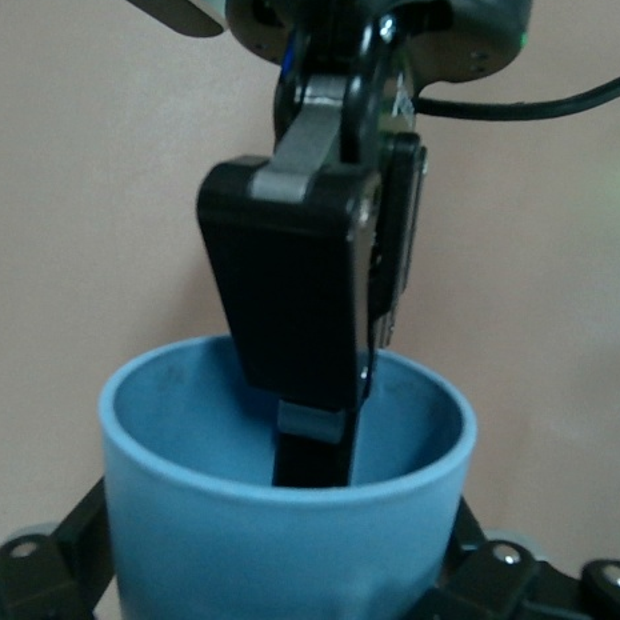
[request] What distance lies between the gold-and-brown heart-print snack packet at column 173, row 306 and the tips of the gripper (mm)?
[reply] not found
[request] Give the pixel coordinates of a blue cup.
[reply] column 279, row 540
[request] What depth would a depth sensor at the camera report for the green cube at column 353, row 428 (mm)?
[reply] not in frame
